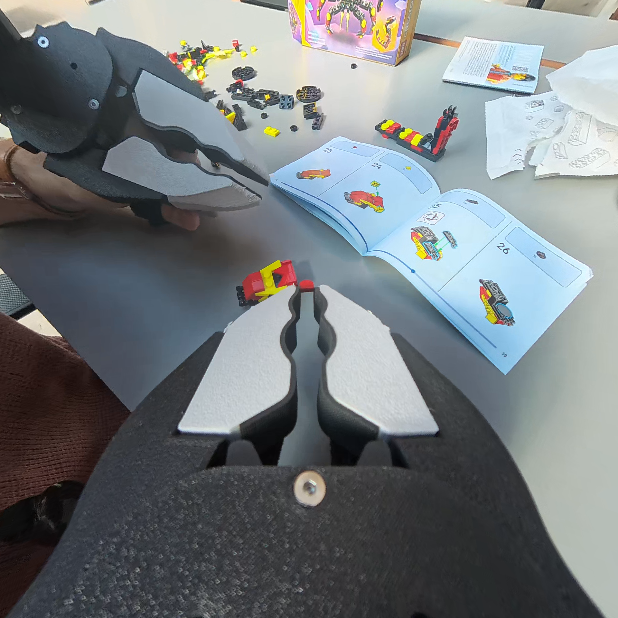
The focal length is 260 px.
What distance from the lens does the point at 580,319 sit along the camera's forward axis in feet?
0.591

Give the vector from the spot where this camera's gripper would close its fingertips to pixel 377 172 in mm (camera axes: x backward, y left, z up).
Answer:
(-91, -63, 114)

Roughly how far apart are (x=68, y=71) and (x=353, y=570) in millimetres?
251

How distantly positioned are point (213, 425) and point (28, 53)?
23.3 centimetres

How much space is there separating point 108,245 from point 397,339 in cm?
27.0

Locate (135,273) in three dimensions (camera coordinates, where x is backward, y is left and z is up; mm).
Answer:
(-222, 149, 31)

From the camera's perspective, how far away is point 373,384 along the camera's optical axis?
75mm

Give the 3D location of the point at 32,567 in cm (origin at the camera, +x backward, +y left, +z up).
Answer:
(-12.9, 13.8, -12.9)

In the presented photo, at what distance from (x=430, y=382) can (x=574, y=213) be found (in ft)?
0.857

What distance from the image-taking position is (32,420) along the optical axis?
0.161m

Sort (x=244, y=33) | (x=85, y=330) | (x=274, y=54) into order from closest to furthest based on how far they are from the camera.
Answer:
(x=85, y=330)
(x=274, y=54)
(x=244, y=33)

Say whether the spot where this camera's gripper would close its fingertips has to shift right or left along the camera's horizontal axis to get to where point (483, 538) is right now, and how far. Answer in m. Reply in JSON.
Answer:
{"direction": "right", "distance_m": 0.030}

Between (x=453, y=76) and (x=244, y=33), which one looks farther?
(x=244, y=33)

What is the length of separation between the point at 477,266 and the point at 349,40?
385 mm

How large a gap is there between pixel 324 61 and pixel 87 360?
0.471 m

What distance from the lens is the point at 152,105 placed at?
0.154 metres

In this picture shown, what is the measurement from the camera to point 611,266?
197mm

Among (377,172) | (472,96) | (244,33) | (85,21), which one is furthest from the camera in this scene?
(85,21)

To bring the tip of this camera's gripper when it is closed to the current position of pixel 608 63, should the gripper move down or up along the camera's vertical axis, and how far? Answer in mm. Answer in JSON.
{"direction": "up", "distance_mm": 204}

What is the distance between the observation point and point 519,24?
1.266 feet

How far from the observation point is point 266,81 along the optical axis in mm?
357

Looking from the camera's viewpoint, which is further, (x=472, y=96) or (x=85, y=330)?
(x=472, y=96)

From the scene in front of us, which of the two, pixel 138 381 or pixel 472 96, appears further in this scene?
pixel 472 96

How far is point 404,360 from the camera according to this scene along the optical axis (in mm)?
83

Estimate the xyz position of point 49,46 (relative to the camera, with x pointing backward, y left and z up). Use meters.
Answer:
(-0.146, 0.146, 0.148)

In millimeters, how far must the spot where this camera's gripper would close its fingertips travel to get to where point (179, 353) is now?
111

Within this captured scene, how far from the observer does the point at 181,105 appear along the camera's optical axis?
6.10 inches
